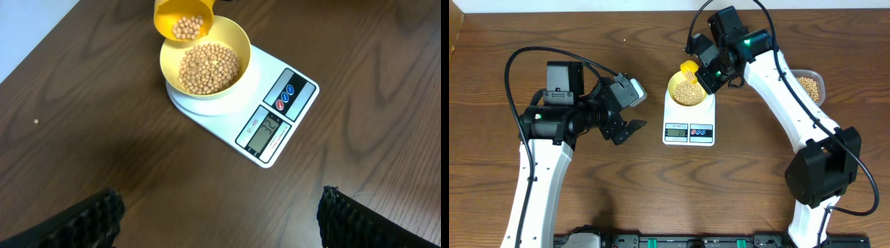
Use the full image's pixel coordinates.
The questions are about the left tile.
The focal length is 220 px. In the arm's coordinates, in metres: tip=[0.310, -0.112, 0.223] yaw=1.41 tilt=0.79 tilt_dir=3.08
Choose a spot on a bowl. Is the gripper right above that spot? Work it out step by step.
Bowl: at (241, 41)
Spot straight below the gripper: (237, 201)
Error right in the image ≈ 0.010 m
Error up in the image ≈ 0.204 m
Image right, in the arm's axes = (cos(yaw), sin(yaw)) = (cos(1.41), sin(1.41)) = (0.160, 0.987)
Image up, in the arm's axes = (-sin(yaw), cos(yaw)) = (-0.987, 0.160)
Move = error right × image right + error up × image up = 0.010 × (0.160, 0.987) + 0.204 × (-0.987, 0.160) = (-0.200, 0.043) m
Goal = tip + move = (0.310, -0.112) + (-0.200, 0.043) = (0.110, -0.069) m
Length of the move = √((-0.200)² + 0.043²) = 0.205 m
Lined up (within 0.02 m)? 0.205 ≥ 0.02, so no
